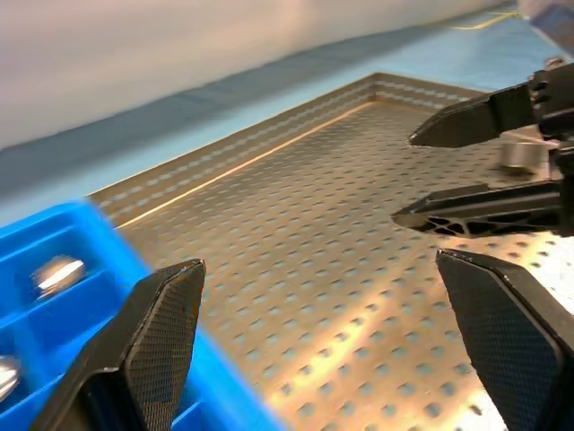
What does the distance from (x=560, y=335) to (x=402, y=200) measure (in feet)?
0.877

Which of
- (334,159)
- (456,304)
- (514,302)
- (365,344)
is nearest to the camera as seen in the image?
(514,302)

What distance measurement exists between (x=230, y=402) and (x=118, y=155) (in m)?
0.392

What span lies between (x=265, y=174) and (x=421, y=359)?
0.230 m

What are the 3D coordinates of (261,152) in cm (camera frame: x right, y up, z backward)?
(-2.8, 7.6, -40.1)

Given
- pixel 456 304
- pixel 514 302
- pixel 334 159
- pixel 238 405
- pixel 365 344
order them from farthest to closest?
1. pixel 334 159
2. pixel 365 344
3. pixel 238 405
4. pixel 456 304
5. pixel 514 302

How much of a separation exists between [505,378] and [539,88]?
18.4cm

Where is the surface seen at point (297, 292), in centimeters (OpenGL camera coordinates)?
(0.7, -5.0, -24.4)

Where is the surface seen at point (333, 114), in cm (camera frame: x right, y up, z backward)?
(6.1, 13.8, -46.4)

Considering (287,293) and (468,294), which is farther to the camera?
(287,293)

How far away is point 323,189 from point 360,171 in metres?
0.049

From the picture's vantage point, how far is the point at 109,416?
0.061 m

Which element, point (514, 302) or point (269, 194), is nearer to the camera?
point (514, 302)

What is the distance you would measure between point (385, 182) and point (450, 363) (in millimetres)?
186

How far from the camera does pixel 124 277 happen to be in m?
0.199

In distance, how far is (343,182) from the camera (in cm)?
34.8

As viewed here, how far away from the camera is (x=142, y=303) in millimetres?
74

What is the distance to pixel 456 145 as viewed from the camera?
24.3 centimetres

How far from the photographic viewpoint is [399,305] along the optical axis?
23.0 centimetres

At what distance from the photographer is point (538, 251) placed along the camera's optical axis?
0.845 ft

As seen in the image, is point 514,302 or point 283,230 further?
point 283,230

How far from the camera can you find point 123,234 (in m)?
0.309

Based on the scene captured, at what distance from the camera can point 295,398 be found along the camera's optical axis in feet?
0.613
